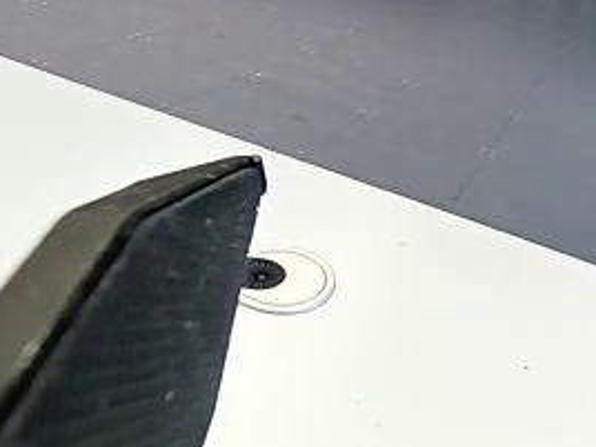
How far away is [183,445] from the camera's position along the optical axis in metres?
0.092

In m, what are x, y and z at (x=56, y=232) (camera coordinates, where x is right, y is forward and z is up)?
(-0.026, 0.083, 0.000)

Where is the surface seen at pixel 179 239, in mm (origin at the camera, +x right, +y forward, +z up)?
(-14, 87, -2)

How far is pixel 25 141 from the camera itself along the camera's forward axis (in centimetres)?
47.6

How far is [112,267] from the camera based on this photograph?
0.076 metres

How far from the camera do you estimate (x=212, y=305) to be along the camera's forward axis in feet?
0.314

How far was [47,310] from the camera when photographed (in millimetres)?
75

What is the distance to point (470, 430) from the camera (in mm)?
312

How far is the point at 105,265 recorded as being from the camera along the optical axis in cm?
7.6

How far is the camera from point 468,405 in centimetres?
32.3

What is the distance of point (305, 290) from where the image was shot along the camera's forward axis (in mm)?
381

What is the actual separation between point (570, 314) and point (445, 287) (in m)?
0.076

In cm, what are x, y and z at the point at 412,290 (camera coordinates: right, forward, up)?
(6.6, 39.0, -3.9)
